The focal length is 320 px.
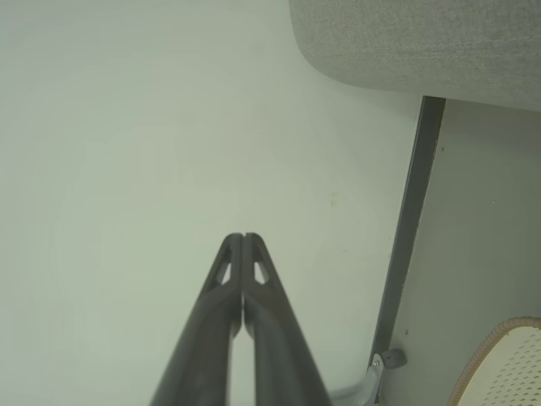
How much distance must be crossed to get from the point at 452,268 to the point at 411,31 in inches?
22.92

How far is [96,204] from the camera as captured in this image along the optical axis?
1.865 ft

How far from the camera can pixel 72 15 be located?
1.507 ft

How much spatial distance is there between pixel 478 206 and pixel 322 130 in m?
0.317

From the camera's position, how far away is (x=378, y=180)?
2.241 ft

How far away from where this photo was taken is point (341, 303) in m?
0.800

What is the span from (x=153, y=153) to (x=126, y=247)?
0.658 feet

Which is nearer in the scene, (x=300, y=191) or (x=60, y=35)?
(x=60, y=35)

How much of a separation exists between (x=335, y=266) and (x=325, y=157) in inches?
10.52

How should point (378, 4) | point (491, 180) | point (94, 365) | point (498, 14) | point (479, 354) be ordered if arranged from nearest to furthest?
point (498, 14) < point (378, 4) < point (479, 354) < point (491, 180) < point (94, 365)

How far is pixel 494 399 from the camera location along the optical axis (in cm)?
44.3

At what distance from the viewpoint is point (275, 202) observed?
65.0 cm

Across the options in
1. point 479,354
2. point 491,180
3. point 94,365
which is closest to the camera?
point 479,354

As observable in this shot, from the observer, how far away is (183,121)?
0.552m

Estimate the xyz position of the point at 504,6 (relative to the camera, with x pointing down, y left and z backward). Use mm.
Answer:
(-87, -103, -147)

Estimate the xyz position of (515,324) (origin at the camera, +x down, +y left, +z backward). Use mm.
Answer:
(137, -276, -348)

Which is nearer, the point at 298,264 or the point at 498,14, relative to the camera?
the point at 498,14

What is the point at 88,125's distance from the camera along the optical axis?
0.518m

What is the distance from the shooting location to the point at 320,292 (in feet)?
2.523

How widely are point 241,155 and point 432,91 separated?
0.381 meters

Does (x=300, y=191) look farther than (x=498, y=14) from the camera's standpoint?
Yes

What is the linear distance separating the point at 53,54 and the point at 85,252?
1.123 feet

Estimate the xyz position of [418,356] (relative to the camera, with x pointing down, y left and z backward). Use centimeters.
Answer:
(38.2, -37.0, -76.4)
